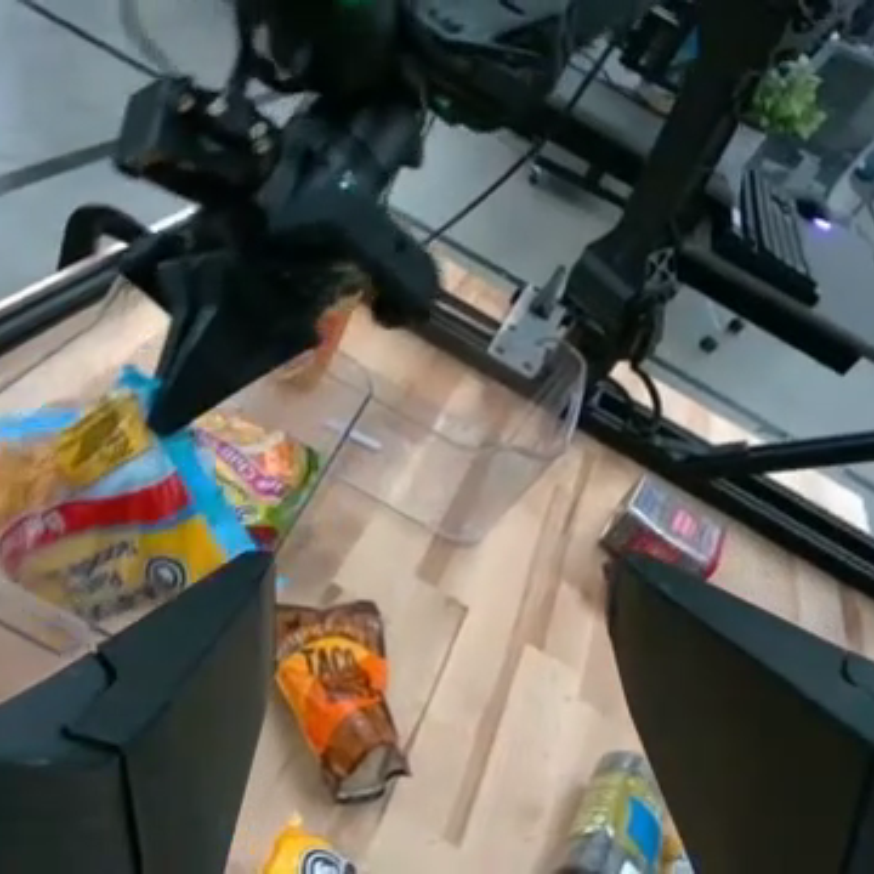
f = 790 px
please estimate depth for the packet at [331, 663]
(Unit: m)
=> 0.442 m
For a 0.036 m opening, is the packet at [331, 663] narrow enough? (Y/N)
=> N
